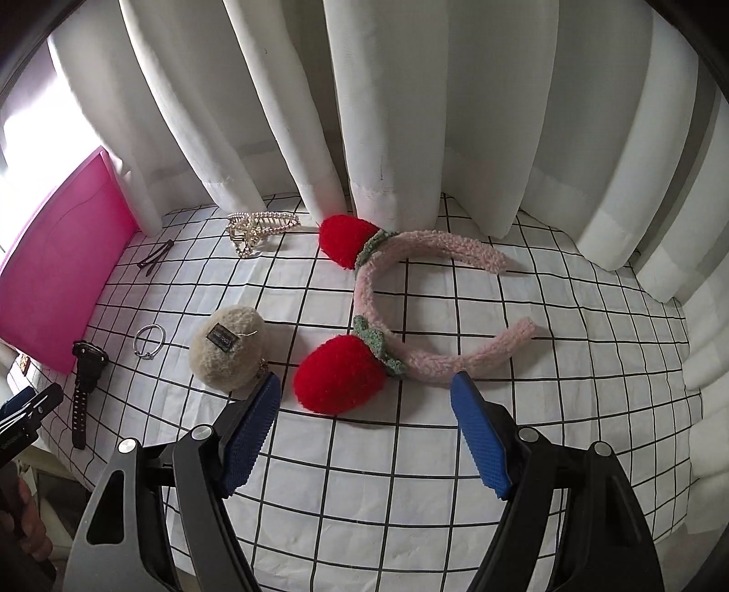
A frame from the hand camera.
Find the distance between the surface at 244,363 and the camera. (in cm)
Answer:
20.0 centimetres
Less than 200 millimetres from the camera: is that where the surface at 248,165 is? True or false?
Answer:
false
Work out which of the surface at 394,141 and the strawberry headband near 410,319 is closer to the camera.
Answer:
the surface at 394,141
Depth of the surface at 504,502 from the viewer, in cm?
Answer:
15.4 centimetres
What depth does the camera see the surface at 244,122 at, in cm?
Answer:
26.6 centimetres
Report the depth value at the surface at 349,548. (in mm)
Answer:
146 millimetres
